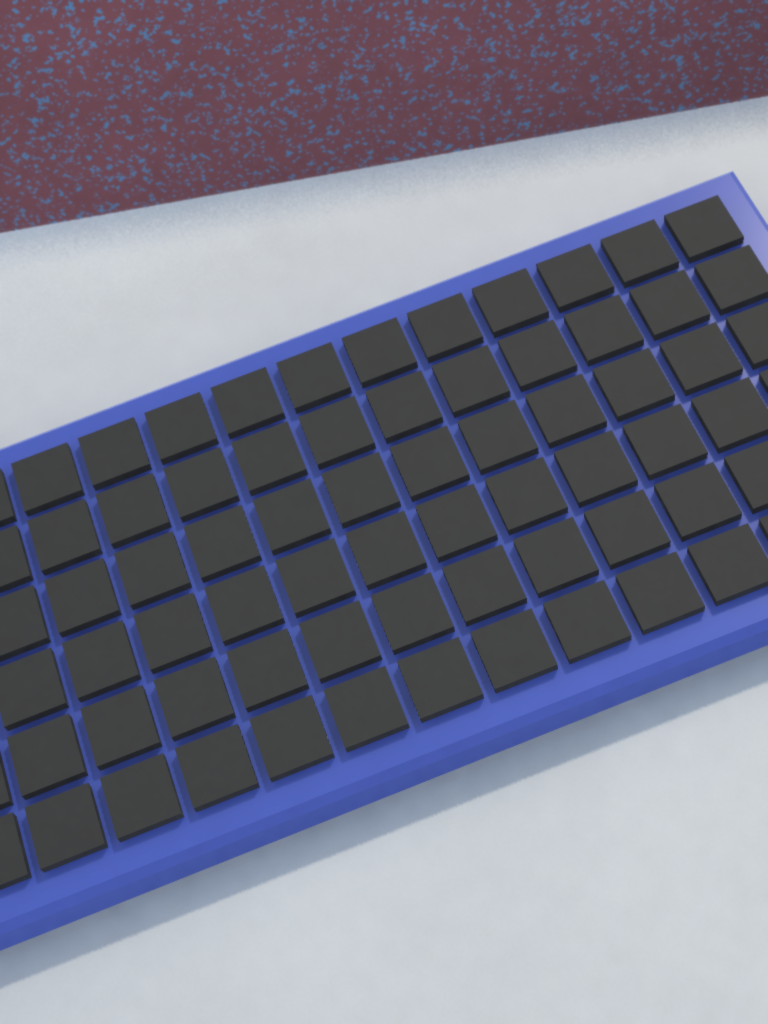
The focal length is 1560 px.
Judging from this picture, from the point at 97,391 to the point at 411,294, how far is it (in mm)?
94

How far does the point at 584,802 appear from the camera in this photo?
0.370 metres

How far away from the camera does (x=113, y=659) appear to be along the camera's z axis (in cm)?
38.6

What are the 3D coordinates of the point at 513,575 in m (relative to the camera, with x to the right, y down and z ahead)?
(0.032, 0.016, 0.382)

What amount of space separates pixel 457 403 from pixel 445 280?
4.4 cm

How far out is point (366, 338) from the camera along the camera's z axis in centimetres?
42.2

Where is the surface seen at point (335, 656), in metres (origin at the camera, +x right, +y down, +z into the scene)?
(-0.012, 0.035, 0.378)

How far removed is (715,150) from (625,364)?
3.61 inches

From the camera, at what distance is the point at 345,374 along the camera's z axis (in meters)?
0.421

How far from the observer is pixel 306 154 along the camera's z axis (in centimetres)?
63.7

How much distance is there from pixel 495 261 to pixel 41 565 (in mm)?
149

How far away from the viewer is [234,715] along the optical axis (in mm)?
376

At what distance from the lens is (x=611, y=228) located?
43.2cm

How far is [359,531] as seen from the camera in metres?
0.394

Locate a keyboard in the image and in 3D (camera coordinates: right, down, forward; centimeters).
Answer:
[380, 552], at (-0.1, 1.0, 39.0)

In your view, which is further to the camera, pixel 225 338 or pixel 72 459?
pixel 225 338

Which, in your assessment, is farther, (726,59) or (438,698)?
(726,59)

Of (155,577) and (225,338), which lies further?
(225,338)
